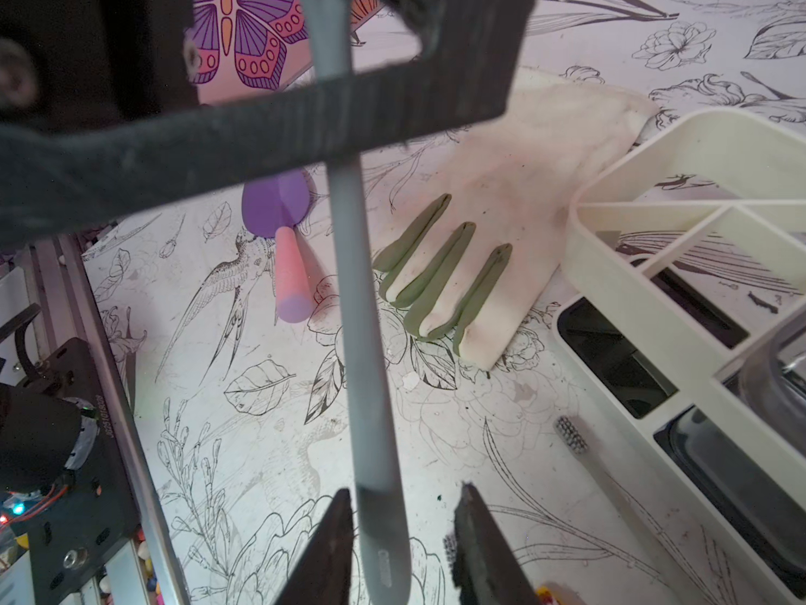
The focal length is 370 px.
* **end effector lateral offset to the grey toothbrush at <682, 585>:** Right 5 in
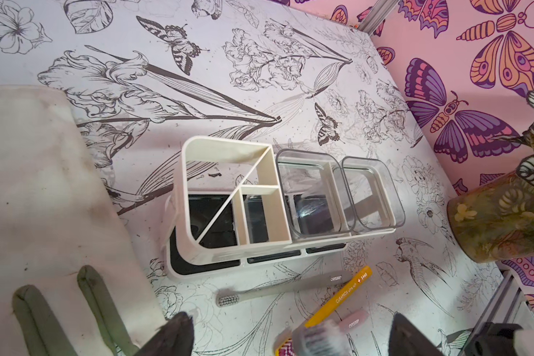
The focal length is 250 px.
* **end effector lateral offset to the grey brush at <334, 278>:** Right 2 in
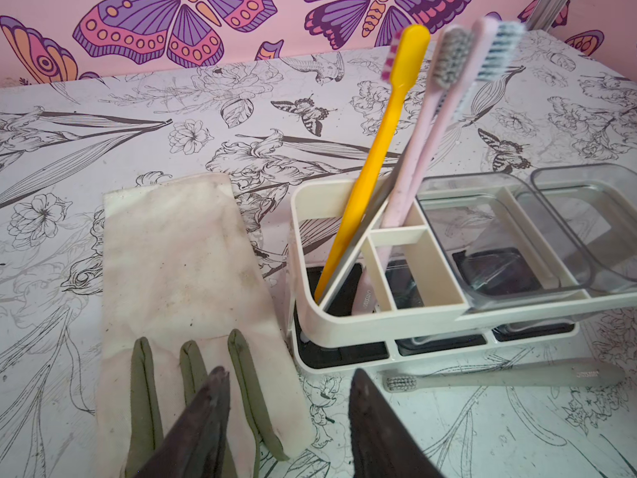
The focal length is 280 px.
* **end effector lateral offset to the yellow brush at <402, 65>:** Right 2 in
